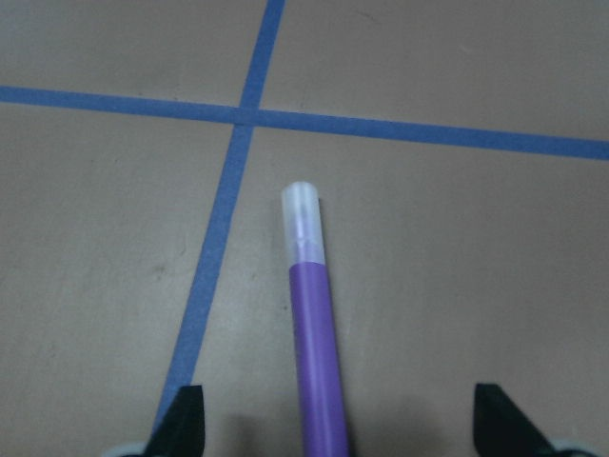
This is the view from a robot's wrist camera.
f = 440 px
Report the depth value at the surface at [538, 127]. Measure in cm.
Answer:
19.9
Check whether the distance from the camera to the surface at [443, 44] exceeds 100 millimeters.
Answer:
Yes
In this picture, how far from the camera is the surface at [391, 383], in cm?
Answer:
16.4
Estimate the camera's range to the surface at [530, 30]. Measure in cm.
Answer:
22.1
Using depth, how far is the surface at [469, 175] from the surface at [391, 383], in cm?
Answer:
9.5
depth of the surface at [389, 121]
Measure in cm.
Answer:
20.7
